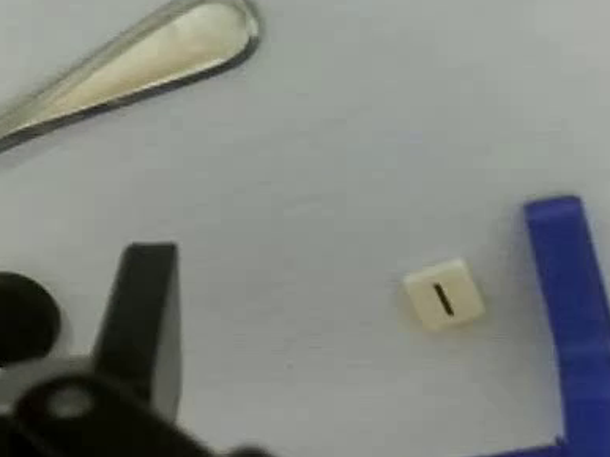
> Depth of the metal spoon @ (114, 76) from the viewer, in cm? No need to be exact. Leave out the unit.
32
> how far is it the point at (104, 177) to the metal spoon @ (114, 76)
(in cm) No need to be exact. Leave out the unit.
3
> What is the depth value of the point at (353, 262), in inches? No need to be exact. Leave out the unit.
13
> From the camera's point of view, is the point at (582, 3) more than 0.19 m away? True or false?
true
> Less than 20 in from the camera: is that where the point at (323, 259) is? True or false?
true
